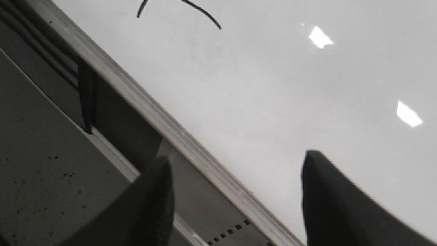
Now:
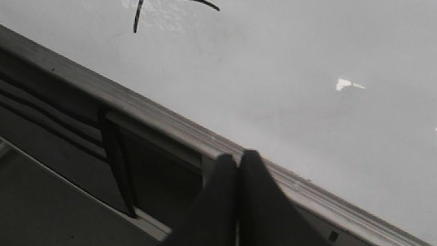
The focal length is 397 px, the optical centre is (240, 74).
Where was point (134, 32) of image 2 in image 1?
[137, 16]
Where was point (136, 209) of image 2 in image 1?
[93, 128]
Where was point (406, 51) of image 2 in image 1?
[362, 125]
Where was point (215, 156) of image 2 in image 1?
[180, 149]
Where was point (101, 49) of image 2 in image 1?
[101, 19]
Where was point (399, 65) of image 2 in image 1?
[353, 133]
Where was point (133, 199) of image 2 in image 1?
[92, 121]
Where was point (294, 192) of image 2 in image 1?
[236, 197]
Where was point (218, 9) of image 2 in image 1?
[220, 27]
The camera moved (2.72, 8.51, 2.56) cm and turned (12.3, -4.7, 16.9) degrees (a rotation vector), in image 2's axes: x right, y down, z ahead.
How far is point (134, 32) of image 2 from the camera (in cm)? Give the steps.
Same point in image 1: (137, 16)
Lens distortion: small
With the camera's turn undone = (137, 16) rotated by (-12.3, 4.7, -16.9) degrees = (171, 128)
Disparity in y = 128 - 32 = 96 px
Pixels from centre = 128 - 74 = 54 px
Depth = (focal length * move down - pixels from centre * move ahead) / disparity = (397 * 8.51 - 54 * 2.56) / 96 = (3378.47 - 138.24) / 96 = 3240.23 / 96 = 33.8 cm
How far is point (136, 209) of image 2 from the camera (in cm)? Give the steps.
Same point in image 1: (93, 128)
Lens distortion: small
With the camera's turn undone = (93, 128) rotated by (-12.3, 4.7, -16.9) degrees = (156, 253)
Disparity in y = 253 - 209 = 44 px
Pixels from centre = 253 - 74 = 179 px
Depth = (focal length * move down - pixels from centre * move ahead) / disparity = (397 * 8.51 - 179 * 2.56) / 44 = (3378.47 - 458.24) / 44 = 2920.23 / 44 = 66.4 cm
